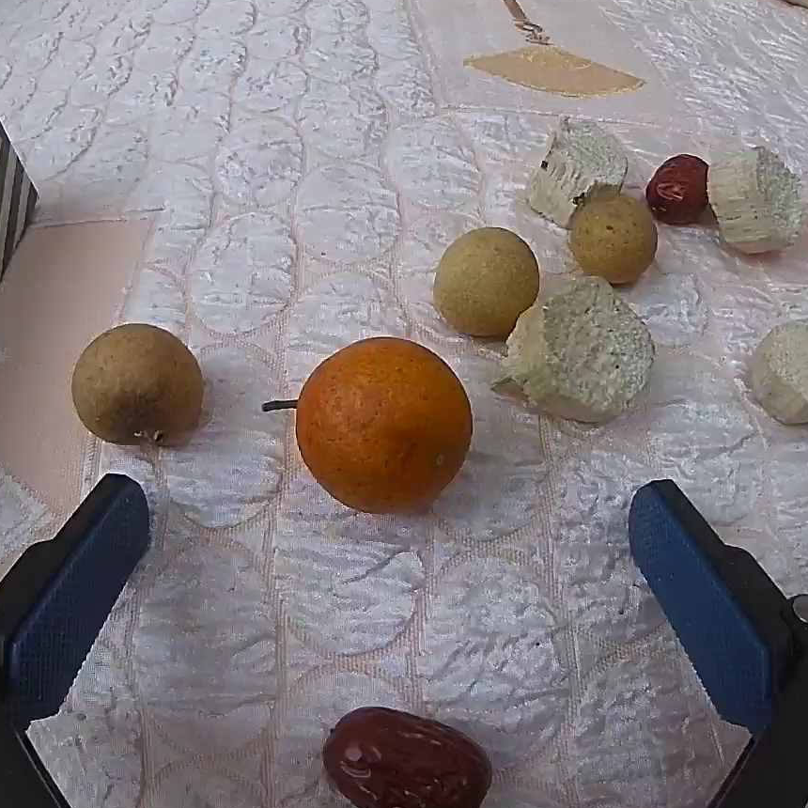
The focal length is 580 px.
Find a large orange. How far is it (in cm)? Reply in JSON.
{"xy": [384, 424], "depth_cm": 9.3}
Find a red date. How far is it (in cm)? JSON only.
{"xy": [408, 771], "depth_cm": 7.1}
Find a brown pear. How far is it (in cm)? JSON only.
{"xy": [138, 384], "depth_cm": 10.5}
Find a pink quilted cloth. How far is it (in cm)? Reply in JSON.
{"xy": [303, 93], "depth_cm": 19.9}
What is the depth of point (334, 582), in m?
0.103
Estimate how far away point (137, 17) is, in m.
0.253
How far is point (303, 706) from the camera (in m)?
0.089
